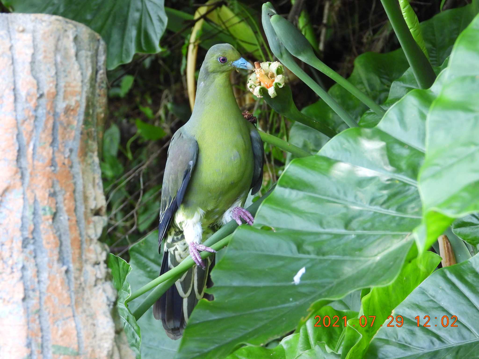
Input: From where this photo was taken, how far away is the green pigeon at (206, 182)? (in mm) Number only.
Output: 731
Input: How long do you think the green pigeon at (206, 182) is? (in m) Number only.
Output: 0.320
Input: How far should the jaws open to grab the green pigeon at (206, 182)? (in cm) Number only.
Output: 10.2
